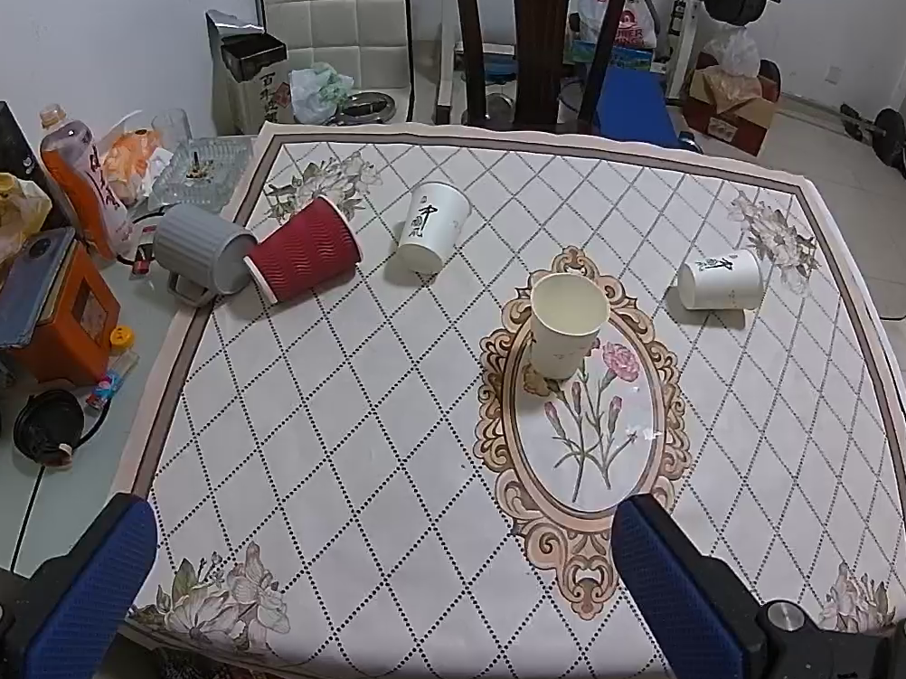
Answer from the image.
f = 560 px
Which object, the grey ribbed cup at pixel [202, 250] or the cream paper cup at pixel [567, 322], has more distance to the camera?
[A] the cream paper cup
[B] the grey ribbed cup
[B] the grey ribbed cup
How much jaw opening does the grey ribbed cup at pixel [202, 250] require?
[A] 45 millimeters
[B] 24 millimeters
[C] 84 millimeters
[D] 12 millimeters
[C] 84 millimeters
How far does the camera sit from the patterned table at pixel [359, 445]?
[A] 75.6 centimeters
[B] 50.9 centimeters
[B] 50.9 centimeters
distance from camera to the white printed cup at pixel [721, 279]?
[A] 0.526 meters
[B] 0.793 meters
[A] 0.526 meters
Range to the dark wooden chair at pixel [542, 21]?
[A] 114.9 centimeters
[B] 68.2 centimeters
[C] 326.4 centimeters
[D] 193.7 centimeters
[A] 114.9 centimeters
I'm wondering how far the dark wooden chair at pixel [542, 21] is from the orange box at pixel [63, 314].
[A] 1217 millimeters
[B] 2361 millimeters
[A] 1217 millimeters
